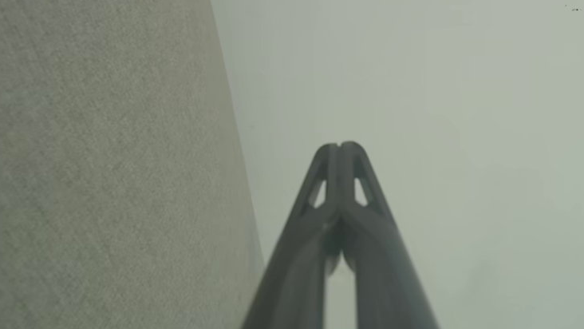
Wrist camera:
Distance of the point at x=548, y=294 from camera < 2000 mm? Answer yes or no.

Yes

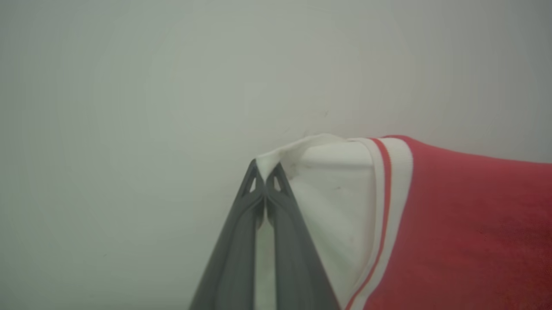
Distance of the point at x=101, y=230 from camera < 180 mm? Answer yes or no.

No

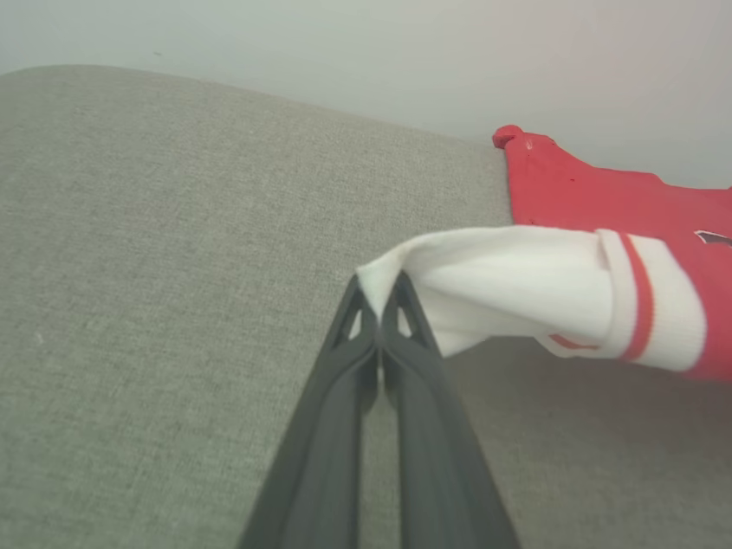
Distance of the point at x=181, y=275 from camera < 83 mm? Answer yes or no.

No

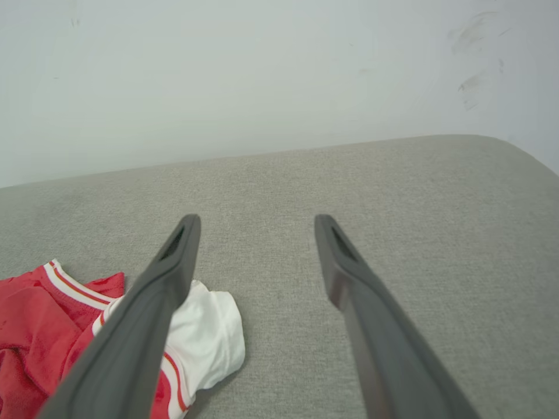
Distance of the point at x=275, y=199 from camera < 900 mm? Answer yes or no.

Yes

